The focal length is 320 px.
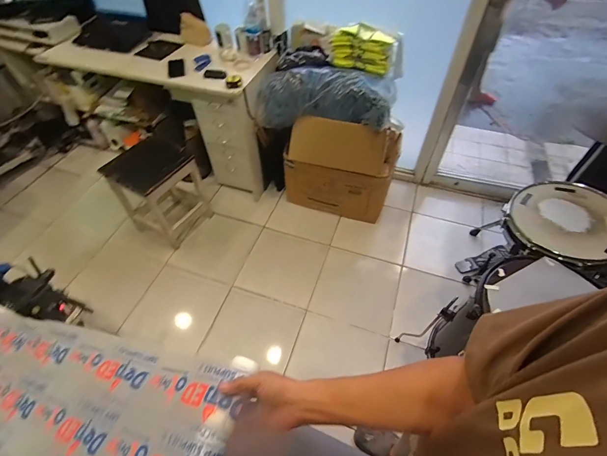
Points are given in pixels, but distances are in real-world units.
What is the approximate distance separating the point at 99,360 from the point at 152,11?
1.769 meters

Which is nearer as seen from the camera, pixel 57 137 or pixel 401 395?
pixel 401 395

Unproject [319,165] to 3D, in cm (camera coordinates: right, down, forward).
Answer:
(8.1, -30.6, 156.5)

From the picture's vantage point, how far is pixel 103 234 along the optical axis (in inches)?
63.73

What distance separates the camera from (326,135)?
1455 mm

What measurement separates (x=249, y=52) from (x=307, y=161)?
62.1 centimetres

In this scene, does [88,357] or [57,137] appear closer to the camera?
[88,357]

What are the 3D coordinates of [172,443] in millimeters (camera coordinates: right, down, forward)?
(-186, 306, 452)

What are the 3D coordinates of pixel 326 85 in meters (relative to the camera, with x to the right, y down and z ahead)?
(0.103, -0.628, 1.398)

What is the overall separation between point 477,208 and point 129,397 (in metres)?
1.760

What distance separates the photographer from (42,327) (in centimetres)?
77.5

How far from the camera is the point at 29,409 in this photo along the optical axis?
0.610 meters

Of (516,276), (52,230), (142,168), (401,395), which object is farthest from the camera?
(52,230)

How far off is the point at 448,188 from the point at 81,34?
211.2cm

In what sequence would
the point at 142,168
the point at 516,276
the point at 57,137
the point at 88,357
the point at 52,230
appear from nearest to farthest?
the point at 88,357 → the point at 516,276 → the point at 142,168 → the point at 52,230 → the point at 57,137

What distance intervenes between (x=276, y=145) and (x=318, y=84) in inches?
14.45

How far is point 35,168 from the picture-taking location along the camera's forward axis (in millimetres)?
1991

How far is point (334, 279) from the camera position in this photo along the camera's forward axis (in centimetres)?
155.9

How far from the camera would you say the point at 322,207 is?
5.860 feet

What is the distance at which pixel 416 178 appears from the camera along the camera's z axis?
1838 millimetres

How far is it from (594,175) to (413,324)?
2.774ft

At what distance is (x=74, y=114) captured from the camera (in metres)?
1.891

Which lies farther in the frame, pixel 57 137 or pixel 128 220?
pixel 57 137
